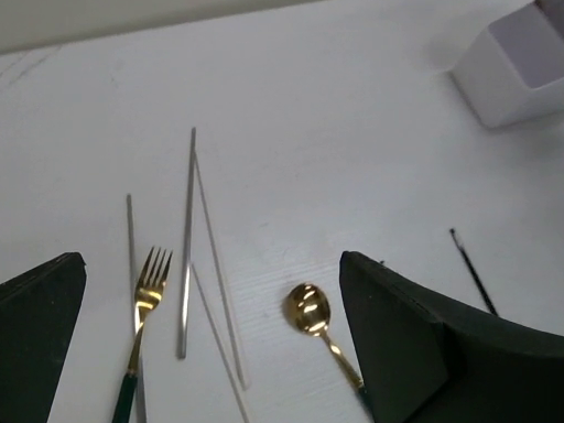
(1) If the photo were rotated 180 degrees, which side of the gold spoon seen at (308, 310) would the green handle seen at (147, 302) be on, left or right?
A: right
B: left
Solution: A
(2) Suppose the gold spoon seen at (308, 310) and the green handle seen at (147, 302) switched positions. On which side of the gold spoon seen at (308, 310) would the green handle seen at (147, 302) then be, left or right?
A: right
B: left
Solution: A
